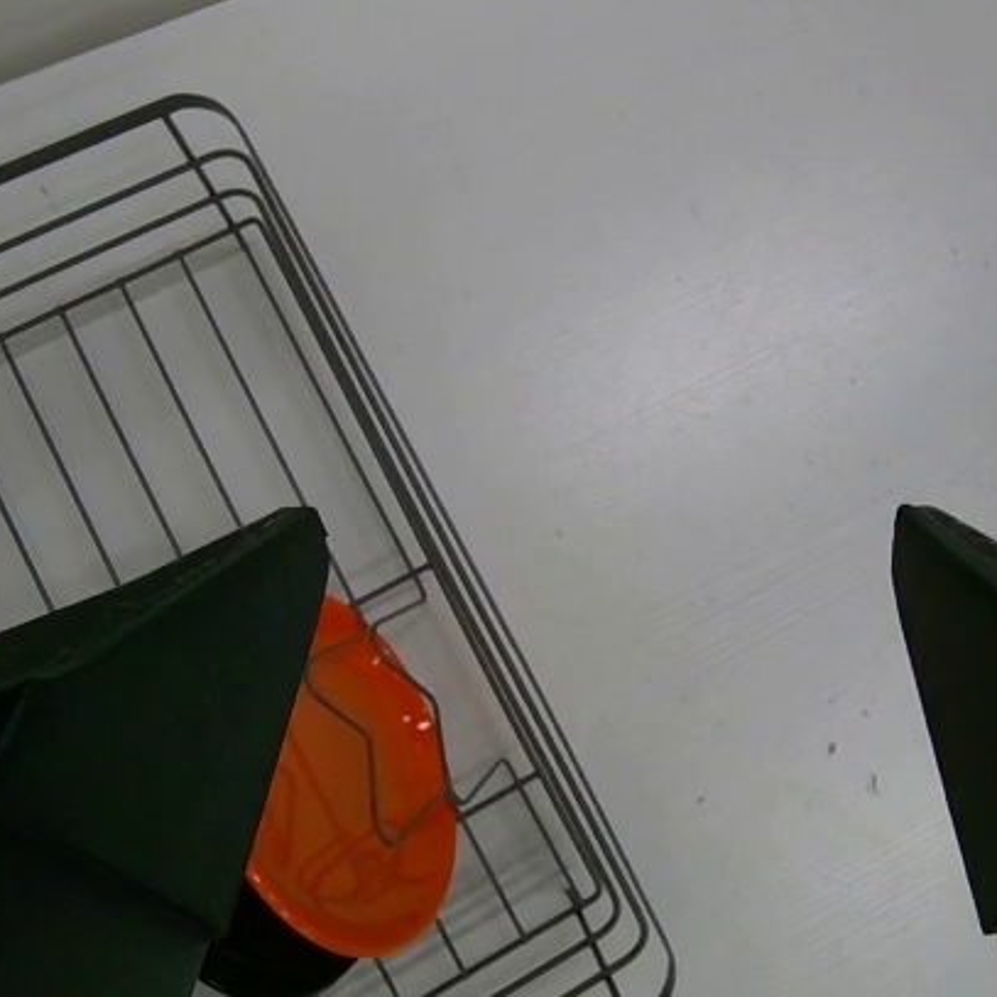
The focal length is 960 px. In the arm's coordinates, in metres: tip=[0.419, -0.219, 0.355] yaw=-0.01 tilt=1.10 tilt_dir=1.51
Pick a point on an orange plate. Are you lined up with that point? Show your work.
Orange plate: at (351, 802)
Where the gripper would land if lowered straight down: (560, 591)
Gap right in the image ≈ -0.083 m
Gap up in the image ≈ -0.084 m
Image right, in the arm's axes = (cos(yaw), sin(yaw)) = (cos(-0.01), sin(-0.01)) = (1.000, -0.010)
Image up, in the arm's axes = (-sin(yaw), cos(yaw)) = (0.010, 1.000)
Move = gap right × image right + gap up × image up = -0.083 × (1.000, -0.010) + (-0.084) × (0.010, 1.000) = (-0.084, -0.083) m
Goal = tip + move = (0.419, -0.219) + (-0.084, -0.083) = (0.335, -0.302) m
Distance to move = √((-0.084)² + (-0.083)²) = 0.118 m
Lined up (within 0.02 m)? 0.118 ≥ 0.02, so no
